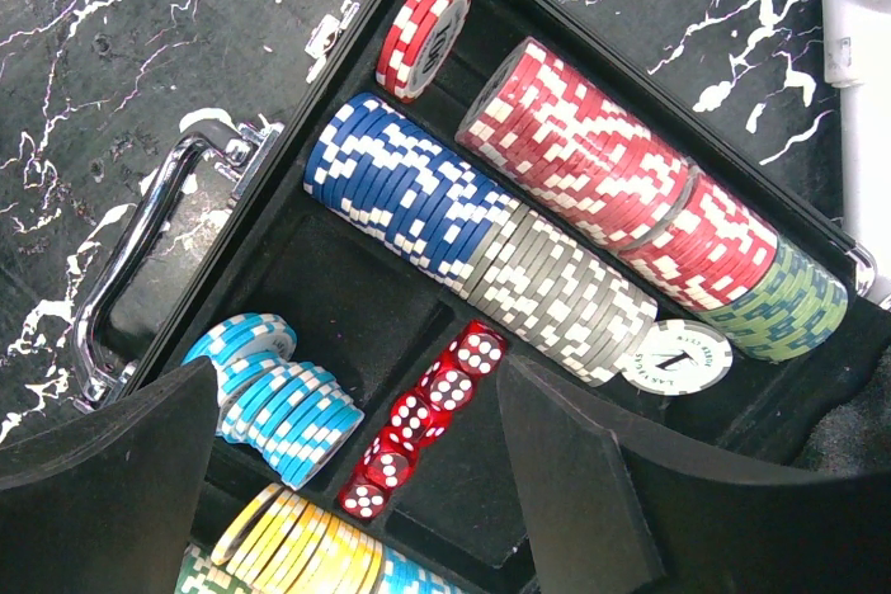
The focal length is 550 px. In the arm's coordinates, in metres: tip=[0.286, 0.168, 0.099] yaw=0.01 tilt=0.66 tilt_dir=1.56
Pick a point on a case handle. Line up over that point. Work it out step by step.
Case handle: pixel (240, 146)
Going straight down, the gripper lands at: (356, 302)
Gap right in the picture: about -0.039 m
Gap up in the picture: about 0.060 m
Picture right, in the arm's axes = (cos(yaw), sin(yaw)) = (cos(0.01), sin(0.01)) = (1.000, 0.010)
Picture up, in the arm's axes = (-sin(yaw), cos(yaw)) = (-0.010, 1.000)
Move = gap right * picture right + gap up * picture up = -0.039 * (1.000, 0.010) + 0.060 * (-0.010, 1.000) = (-0.040, 0.060) m
New position = tip + move = (0.286, 0.168) + (-0.040, 0.060) = (0.246, 0.228) m
Distance to move = sqrt((-0.040)^2 + 0.060^2) = 0.072 m
Already lined up (within 0.02 m)? 0.072 >= 0.02, so no
